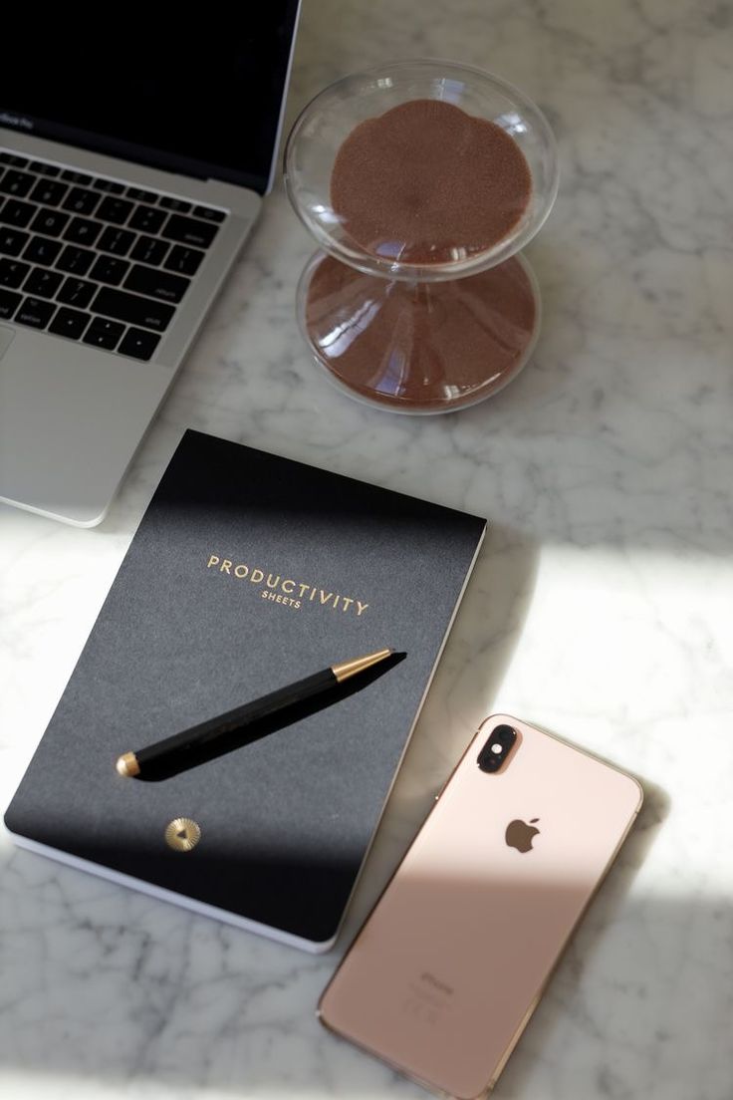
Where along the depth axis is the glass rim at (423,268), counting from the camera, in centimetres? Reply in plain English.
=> The camera sees the glass rim at (423,268) at a depth of 77.3 centimetres.
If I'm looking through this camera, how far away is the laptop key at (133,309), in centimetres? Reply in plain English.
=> The estimated depth of the laptop key at (133,309) from the camera is 87.2 centimetres.
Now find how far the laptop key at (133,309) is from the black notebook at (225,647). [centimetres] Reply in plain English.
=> In the real scene, the black notebook at (225,647) and the laptop key at (133,309) are separated by 18.5 centimetres, point to point.
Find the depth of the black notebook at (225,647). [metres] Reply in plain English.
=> The z-distance from the camera to the black notebook at (225,647) is 0.803 metres.
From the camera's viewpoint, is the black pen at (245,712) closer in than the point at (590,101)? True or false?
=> True.
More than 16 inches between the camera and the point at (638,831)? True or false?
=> True.
